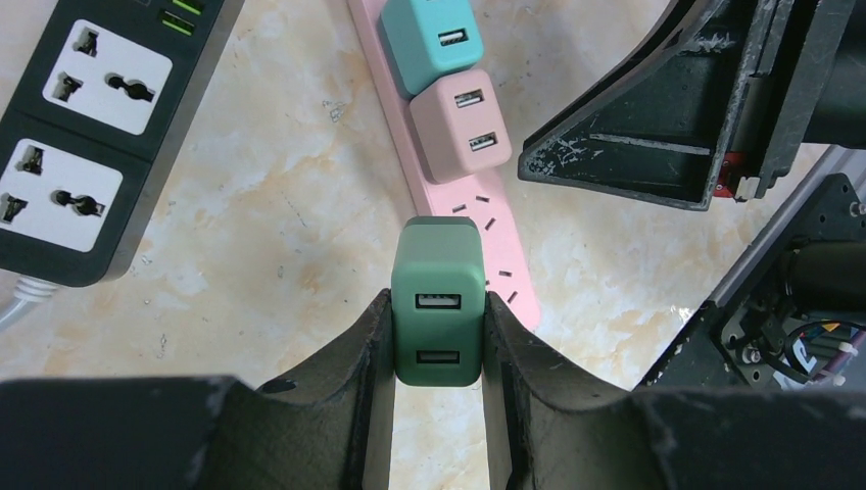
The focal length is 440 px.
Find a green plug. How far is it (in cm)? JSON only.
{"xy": [437, 276], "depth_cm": 11.7}
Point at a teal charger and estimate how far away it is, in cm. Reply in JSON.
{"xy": [431, 28], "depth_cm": 16.9}
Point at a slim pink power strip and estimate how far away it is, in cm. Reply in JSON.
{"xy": [470, 196], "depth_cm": 22.8}
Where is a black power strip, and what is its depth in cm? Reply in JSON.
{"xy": [109, 92], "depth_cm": 16.9}
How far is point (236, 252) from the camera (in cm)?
21.5
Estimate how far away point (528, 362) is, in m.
0.087
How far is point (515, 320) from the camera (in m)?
0.116
